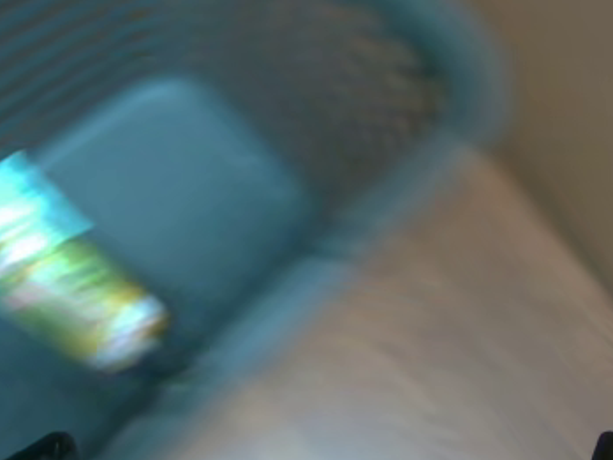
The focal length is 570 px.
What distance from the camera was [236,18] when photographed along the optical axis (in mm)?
483

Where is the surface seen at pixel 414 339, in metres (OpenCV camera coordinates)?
(0.110, 0.111, 0.570)

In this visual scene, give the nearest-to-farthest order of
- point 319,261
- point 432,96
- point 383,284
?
point 319,261 → point 432,96 → point 383,284

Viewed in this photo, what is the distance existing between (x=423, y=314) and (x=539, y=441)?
17.4cm

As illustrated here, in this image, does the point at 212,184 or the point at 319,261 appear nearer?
the point at 319,261

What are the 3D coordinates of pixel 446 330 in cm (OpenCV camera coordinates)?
(14.5, 10.4, 58.2)

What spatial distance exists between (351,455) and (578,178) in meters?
0.382

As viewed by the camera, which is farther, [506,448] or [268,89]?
[506,448]

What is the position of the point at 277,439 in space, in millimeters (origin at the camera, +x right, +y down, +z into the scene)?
(-26, 189, 507)

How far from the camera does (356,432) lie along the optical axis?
1.719 ft

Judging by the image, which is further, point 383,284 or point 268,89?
point 383,284

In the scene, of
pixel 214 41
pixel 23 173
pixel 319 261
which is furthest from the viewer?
pixel 214 41

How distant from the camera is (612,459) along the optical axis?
82mm

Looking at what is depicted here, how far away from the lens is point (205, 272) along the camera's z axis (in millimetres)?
517

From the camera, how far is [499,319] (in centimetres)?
60.0

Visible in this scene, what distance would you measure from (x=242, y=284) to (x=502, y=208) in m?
0.320

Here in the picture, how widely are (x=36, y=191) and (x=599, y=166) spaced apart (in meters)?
0.543

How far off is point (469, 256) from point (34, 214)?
427 millimetres

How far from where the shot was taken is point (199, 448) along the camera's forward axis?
49.1 centimetres

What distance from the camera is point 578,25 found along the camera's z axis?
0.540m

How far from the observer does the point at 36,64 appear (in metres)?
0.437

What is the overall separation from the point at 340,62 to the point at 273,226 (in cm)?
17.7

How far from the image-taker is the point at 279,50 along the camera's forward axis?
471 mm
